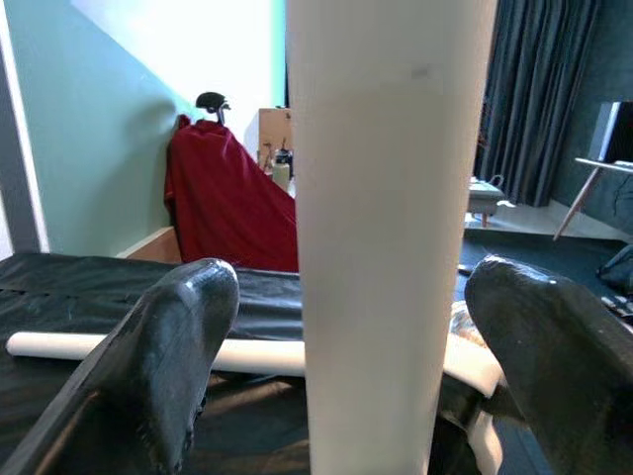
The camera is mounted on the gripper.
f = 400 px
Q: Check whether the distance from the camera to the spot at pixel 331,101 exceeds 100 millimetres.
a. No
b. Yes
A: a.
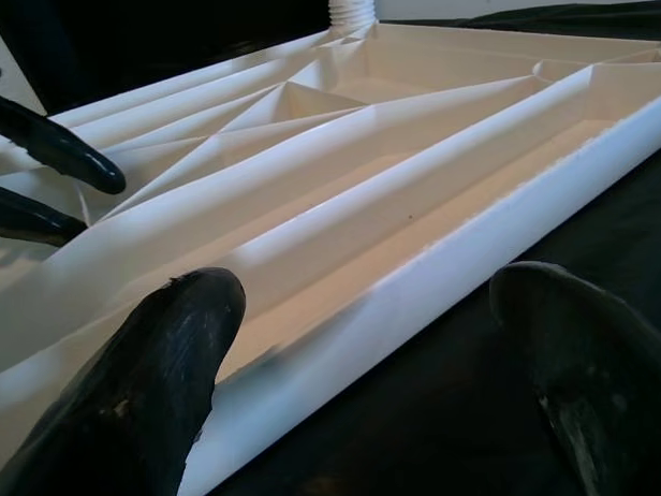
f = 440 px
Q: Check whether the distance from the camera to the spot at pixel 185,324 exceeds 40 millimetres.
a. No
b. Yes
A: b.
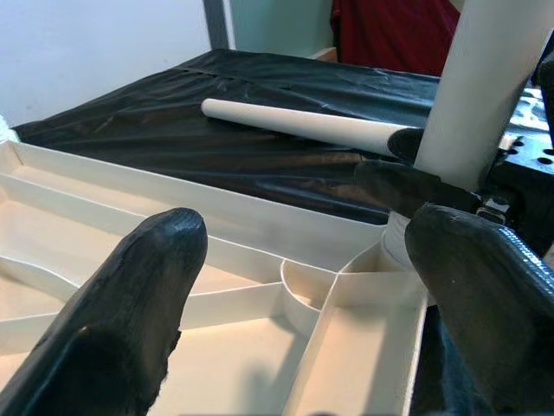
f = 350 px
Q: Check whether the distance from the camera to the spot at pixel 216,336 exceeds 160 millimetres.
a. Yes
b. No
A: a.
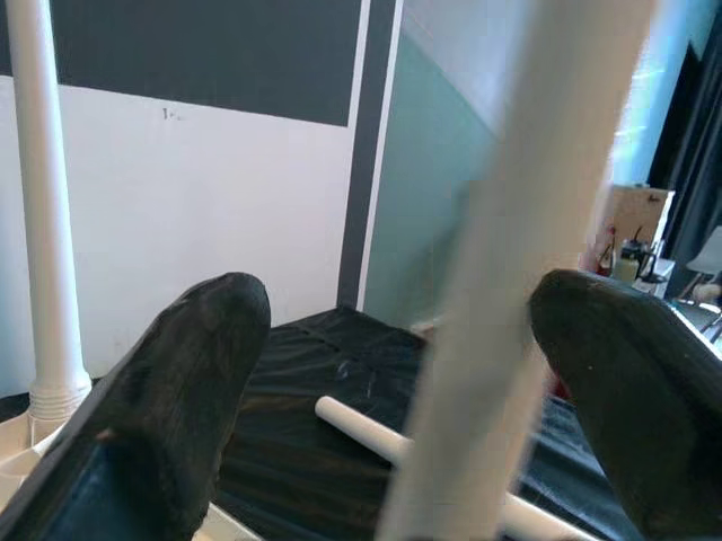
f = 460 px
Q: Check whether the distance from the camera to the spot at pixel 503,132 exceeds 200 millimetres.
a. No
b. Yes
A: a.
